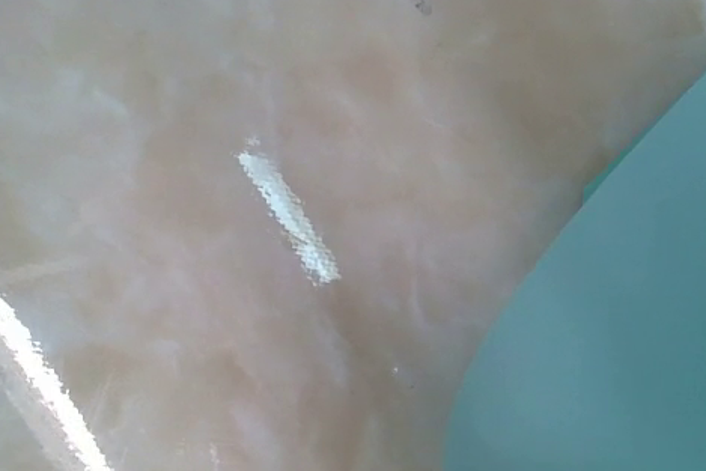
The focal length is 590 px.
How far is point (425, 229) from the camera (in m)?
0.14
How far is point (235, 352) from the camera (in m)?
0.14
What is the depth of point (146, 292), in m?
0.13
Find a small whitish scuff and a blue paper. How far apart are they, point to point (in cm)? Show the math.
Small whitish scuff: pixel (316, 259), depth ≈ 13.9 cm
Blue paper: pixel (705, 333), depth ≈ 15.2 cm
Gap across the image ≈ 9.9 cm
Depth gap = 15.2 - 13.9 = 1.3 cm
Total distance = sqrt(gap across the image^2 + depth gap^2) = sqrt(9.9^2 + 1.3^2) = 10.0 cm
